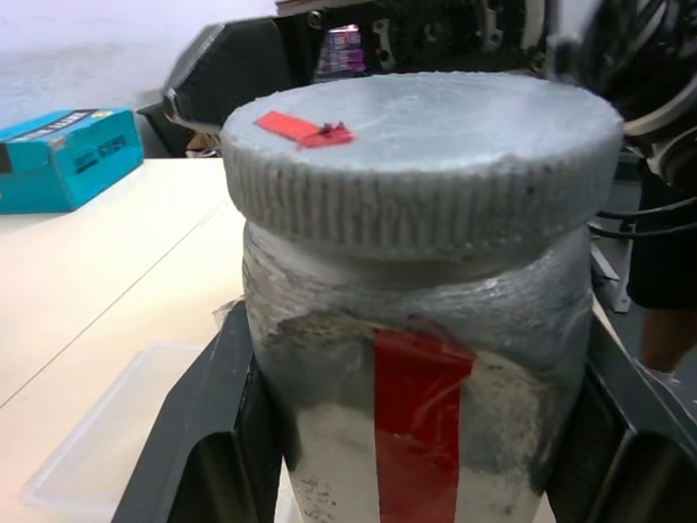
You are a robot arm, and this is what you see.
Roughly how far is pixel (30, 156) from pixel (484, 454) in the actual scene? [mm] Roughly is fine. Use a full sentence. The vector from pixel (30, 156) to pixel (484, 454) has a length of 678 millimeters.
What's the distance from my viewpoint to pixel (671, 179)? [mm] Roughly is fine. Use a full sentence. In this image, the depth of pixel (671, 179) is roughly 262 millimeters.
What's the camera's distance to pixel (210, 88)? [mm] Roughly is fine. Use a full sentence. Judging by eye, pixel (210, 88) is 102 millimeters from the camera.
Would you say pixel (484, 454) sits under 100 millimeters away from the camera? yes
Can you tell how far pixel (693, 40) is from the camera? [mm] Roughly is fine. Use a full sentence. In camera coordinates, pixel (693, 40) has a depth of 215 millimeters.
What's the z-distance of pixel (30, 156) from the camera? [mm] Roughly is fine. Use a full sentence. Pixel (30, 156) has a depth from the camera of 564 millimeters.
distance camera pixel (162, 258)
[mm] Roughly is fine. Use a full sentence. The distance between the camera and pixel (162, 258) comes out to 470 millimeters.
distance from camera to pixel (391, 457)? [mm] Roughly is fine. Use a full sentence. Measured from the camera, pixel (391, 457) is 63 millimeters away.
